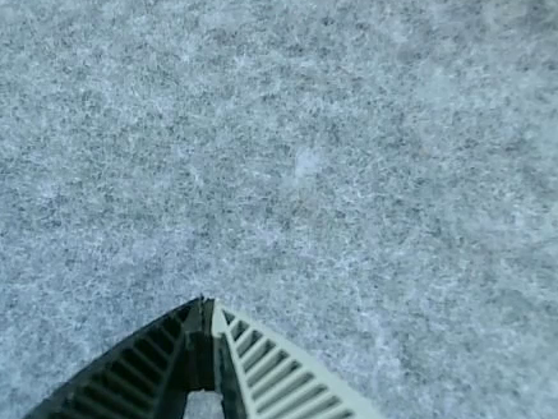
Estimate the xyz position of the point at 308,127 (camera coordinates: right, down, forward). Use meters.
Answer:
(0.007, -0.019, 0.132)

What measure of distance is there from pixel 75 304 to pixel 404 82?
8.9 centimetres

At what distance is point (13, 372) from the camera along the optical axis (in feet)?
0.406

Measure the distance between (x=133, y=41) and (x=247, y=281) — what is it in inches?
2.40

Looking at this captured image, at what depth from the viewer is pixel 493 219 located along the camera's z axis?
0.433ft

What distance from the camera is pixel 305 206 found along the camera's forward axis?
130 millimetres

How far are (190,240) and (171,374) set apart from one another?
0.113ft

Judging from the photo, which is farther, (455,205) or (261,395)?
(455,205)

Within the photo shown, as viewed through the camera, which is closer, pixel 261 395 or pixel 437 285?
pixel 261 395

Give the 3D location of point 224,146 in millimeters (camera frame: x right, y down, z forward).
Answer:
(-12, -14, 130)

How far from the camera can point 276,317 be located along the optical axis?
0.417 ft

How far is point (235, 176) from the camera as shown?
130mm

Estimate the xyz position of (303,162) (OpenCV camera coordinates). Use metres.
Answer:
(0.005, -0.010, 0.131)

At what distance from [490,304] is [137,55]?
9.6cm

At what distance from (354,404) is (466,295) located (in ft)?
0.161

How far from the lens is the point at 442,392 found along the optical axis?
127 mm

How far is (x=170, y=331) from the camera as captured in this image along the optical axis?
0.368 feet

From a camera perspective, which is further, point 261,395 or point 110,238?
point 110,238

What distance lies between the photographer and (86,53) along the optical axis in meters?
0.131

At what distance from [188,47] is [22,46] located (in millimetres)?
39

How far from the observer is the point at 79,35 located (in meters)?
0.131
